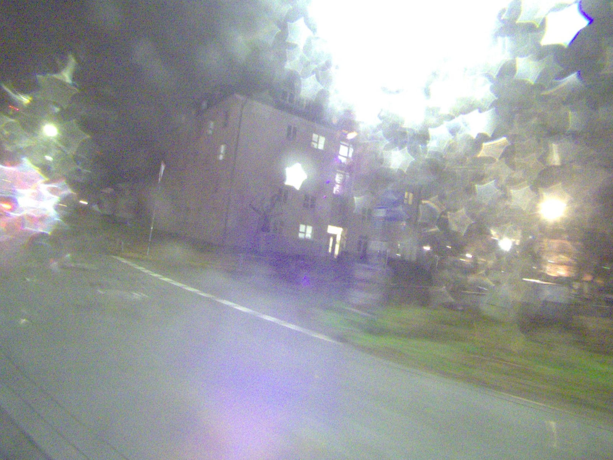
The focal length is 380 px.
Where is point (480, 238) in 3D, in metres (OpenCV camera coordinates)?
(31.44, 1.42, 68.15)

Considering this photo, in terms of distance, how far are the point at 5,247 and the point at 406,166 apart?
12.3 m

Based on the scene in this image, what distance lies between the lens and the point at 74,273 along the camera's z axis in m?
8.77

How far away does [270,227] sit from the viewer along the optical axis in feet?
107

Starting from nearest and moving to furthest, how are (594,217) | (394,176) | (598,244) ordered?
(394,176)
(594,217)
(598,244)

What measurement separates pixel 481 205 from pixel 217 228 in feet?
187

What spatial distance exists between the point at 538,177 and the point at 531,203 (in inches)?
21.5

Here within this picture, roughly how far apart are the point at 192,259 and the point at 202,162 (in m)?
22.1

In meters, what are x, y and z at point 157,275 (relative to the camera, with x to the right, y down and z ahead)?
(-4.12, 1.21, 10.44)

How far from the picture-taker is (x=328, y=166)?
35.6m

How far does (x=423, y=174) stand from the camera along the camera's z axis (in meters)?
7.17

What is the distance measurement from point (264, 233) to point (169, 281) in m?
19.0

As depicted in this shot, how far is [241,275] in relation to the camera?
538 inches

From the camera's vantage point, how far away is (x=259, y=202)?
31.9 metres

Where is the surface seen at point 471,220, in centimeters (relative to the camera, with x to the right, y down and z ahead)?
(3240, -182, 7417)

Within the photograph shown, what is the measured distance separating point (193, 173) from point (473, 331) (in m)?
34.6

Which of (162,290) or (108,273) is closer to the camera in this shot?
(162,290)

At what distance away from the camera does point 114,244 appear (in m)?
17.2

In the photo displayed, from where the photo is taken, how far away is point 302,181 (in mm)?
34151

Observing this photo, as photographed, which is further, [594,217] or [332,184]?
[594,217]

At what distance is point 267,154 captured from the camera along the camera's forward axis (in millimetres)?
32100

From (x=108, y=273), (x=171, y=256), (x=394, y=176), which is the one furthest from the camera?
(x=171, y=256)

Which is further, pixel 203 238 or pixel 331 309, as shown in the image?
pixel 203 238
